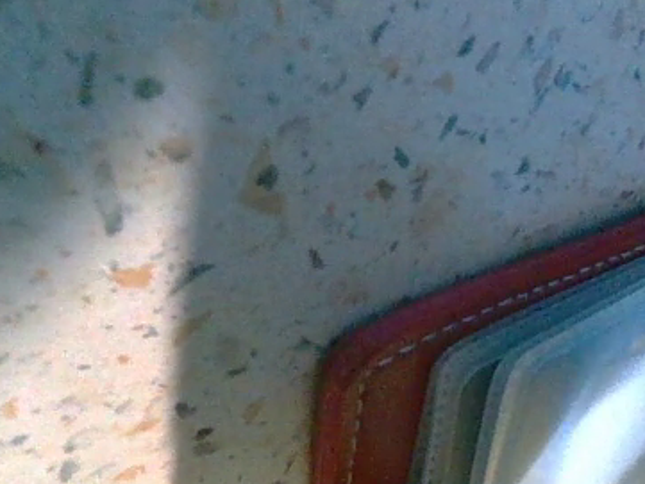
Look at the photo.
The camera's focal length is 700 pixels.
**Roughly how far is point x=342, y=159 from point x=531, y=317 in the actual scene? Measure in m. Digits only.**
0.036

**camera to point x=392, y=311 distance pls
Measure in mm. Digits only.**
72

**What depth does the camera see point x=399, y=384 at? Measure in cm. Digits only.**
7.3

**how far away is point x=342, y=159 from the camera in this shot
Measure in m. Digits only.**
0.059

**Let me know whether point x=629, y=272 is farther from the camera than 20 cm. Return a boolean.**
false

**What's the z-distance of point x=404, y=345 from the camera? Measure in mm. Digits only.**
70

